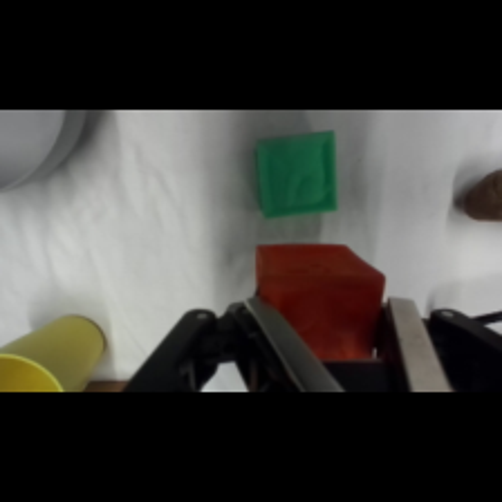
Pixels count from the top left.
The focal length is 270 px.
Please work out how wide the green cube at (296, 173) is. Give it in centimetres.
5 centimetres

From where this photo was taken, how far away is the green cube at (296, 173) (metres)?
0.19 metres

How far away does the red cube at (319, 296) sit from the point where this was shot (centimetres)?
11 centimetres

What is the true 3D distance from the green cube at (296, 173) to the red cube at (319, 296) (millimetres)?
106 millimetres

